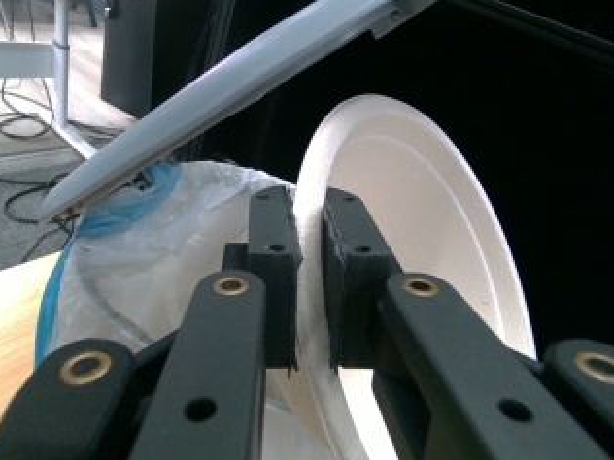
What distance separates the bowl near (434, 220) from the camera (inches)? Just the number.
8.6
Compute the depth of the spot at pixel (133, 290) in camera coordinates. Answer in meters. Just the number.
0.223
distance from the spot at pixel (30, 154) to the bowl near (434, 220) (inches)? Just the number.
75.2
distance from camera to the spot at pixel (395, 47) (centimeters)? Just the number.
113.3
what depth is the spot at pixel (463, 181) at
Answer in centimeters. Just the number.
21.6
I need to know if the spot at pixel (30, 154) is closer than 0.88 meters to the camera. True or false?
false
